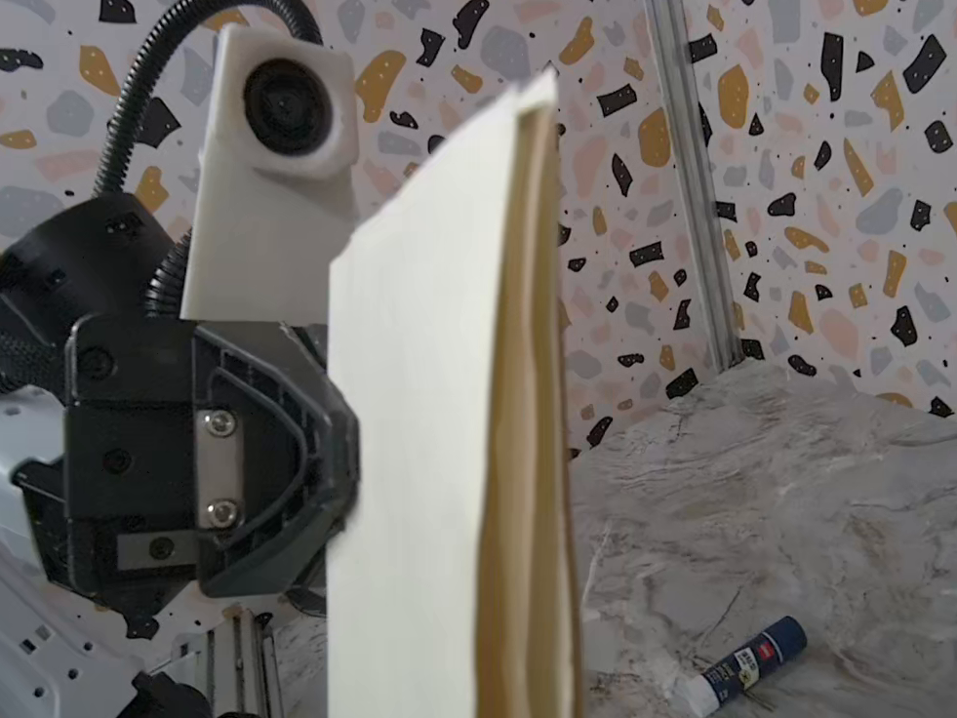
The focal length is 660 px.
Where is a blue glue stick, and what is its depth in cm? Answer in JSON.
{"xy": [780, 640], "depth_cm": 48.9}
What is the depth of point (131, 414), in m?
0.17
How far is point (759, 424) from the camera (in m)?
0.79
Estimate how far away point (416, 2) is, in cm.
71.5
